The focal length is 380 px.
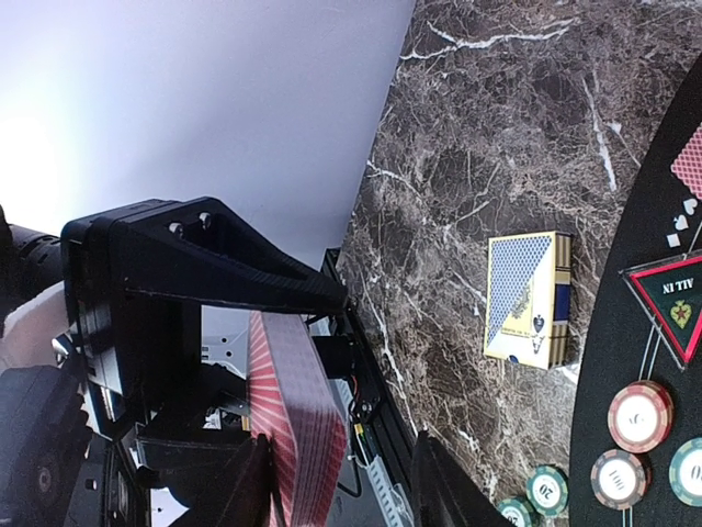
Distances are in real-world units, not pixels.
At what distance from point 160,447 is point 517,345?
226mm

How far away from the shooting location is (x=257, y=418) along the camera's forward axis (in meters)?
0.123

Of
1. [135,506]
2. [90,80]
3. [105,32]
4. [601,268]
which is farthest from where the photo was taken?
[135,506]

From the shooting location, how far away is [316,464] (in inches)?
3.16

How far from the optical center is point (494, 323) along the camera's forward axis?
0.861ft

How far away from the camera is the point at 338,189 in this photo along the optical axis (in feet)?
1.982

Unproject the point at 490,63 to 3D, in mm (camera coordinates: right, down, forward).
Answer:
(138, -185, 294)

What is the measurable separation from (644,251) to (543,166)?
104 mm

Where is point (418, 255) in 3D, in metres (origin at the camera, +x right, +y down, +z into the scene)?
(0.084, -0.010, 0.402)

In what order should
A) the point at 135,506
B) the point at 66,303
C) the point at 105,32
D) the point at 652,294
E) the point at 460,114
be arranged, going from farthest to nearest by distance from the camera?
the point at 135,506, the point at 105,32, the point at 460,114, the point at 652,294, the point at 66,303

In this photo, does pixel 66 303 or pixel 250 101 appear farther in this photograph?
pixel 250 101

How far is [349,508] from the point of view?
1.651 ft

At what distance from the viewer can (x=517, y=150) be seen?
27.0cm

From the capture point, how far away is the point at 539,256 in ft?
0.744

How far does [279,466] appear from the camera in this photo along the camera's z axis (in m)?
0.088

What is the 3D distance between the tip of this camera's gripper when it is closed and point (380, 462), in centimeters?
40.1

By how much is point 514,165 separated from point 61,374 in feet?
1.018

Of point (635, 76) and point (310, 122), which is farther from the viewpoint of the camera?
point (310, 122)

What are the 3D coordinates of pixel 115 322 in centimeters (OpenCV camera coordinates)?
(-7.8, 2.0, 11.3)

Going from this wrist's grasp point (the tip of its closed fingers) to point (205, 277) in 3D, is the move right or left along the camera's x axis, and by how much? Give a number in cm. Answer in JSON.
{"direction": "left", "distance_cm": 4.2}

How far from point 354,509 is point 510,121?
54.6cm

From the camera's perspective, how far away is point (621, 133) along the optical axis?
0.181 metres

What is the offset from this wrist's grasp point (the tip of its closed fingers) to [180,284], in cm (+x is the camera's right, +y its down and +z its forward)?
(-5.0, -4.5, 1.7)

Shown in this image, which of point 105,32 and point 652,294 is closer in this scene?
point 652,294

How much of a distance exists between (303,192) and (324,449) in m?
0.538

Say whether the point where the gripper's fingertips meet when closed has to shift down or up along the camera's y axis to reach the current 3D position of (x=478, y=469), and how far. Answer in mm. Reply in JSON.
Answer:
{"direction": "down", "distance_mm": 127}

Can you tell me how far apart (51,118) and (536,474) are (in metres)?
0.693
